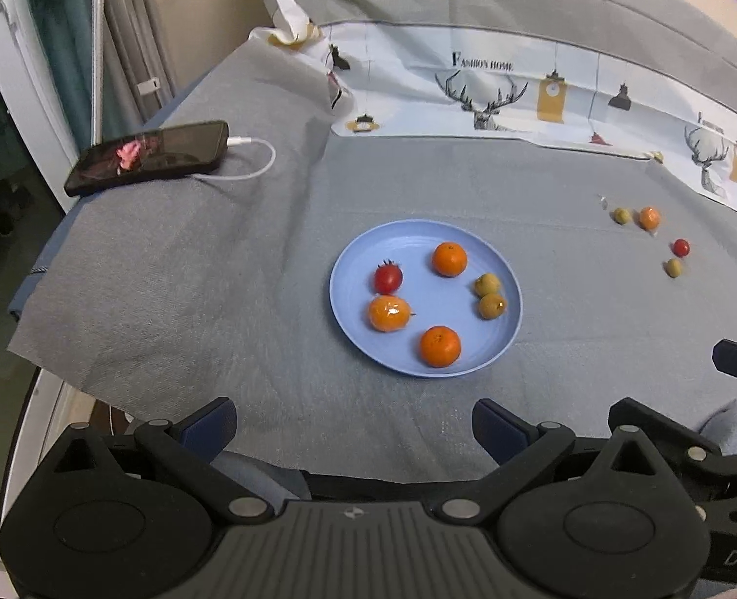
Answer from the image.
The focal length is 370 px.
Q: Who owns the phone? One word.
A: Unknown
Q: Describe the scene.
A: A round blue plate holding small orange, red and greenish fruits sits on a grey cloth, with a few more small fruits lying to the upper right. A phone with a white cable plugged in rests at the upper left, and a white cloth printed with deer heads and lamps runs along the back. Black gripper parts fill the bottom edge.
Q: how about the blue plate located at (352, 260), is it farther than 800 millimeters from the camera
A: no
Q: What's the distance from my viewpoint to the spot at (113, 344)? Tell me briefly.
A: Estimated at 186 millimeters.
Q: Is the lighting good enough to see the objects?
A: Yes, the lighting is even enough to see the objects clearly.
Q: how far apart the grey cloth located at (172, 280) and the spot at (108, 322)
Tell me briefly.
A: Just about 56 millimeters.
